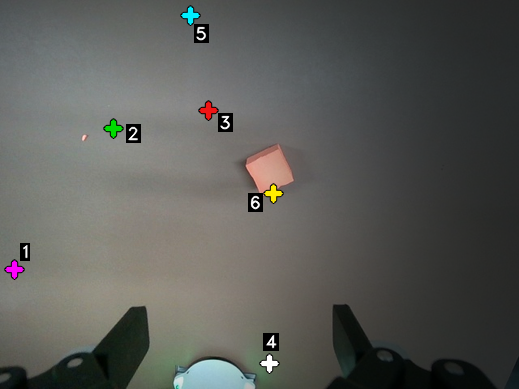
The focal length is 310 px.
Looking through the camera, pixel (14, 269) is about 65cm away.
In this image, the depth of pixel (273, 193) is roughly 59cm.
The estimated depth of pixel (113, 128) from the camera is 56cm.
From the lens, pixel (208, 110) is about 55cm away.
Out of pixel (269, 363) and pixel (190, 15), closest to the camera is pixel (190, 15).
